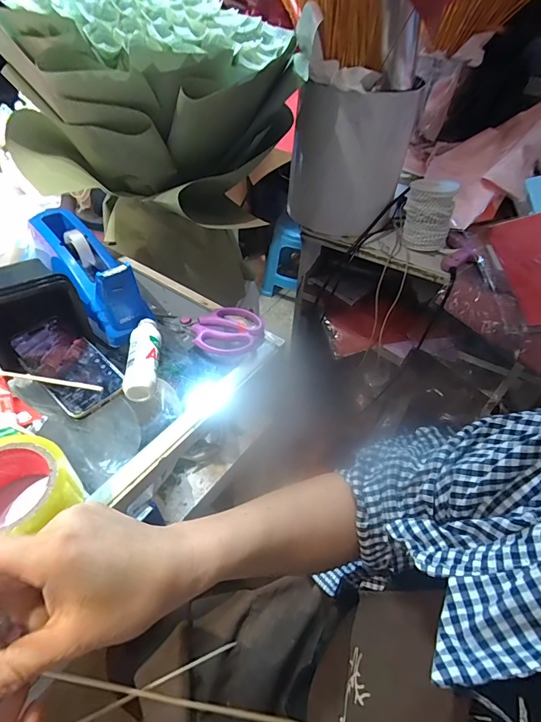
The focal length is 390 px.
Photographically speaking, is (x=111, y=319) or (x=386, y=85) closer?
(x=111, y=319)

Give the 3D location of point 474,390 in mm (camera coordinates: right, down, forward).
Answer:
(459, 66, 877)

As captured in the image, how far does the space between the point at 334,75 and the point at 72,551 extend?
2.440ft

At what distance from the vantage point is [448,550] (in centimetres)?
23.9

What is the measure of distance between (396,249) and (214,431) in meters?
0.514

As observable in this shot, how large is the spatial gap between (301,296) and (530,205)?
511mm

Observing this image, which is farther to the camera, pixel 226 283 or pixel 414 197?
pixel 226 283

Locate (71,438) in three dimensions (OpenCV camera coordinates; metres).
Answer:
(-0.227, 0.088, 0.443)

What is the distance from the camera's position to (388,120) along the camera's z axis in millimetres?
709

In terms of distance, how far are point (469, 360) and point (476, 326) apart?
0.146 meters

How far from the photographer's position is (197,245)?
772mm

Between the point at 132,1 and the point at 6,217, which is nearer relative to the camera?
the point at 132,1

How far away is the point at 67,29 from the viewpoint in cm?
46.1

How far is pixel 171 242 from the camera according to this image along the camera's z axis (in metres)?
0.754

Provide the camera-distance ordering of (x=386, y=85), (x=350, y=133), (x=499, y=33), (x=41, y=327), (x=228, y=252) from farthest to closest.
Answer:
(x=499, y=33), (x=228, y=252), (x=350, y=133), (x=386, y=85), (x=41, y=327)

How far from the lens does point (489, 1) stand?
2.461 ft

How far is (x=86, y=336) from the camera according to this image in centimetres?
48.5

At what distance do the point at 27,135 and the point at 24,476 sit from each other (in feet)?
1.674

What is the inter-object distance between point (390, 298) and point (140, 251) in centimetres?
56.0

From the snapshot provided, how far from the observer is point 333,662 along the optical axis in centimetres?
35.3

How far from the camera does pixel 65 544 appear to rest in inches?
7.67

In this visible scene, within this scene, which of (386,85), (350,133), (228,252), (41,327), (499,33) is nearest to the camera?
(41,327)

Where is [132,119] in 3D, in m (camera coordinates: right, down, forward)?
(-0.180, -0.314, 0.507)
